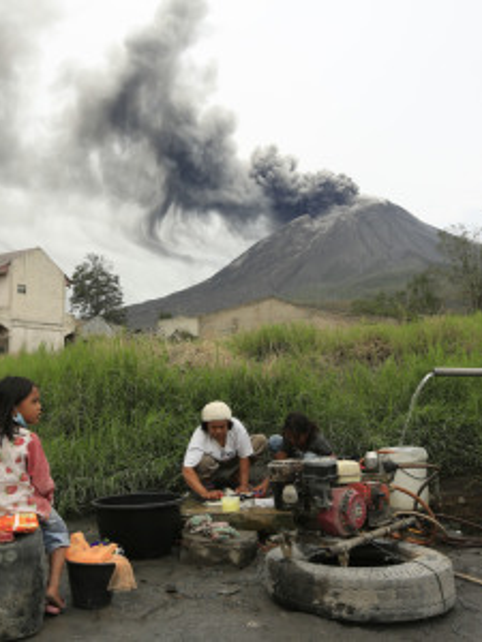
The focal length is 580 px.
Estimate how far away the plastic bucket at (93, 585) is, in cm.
350.2
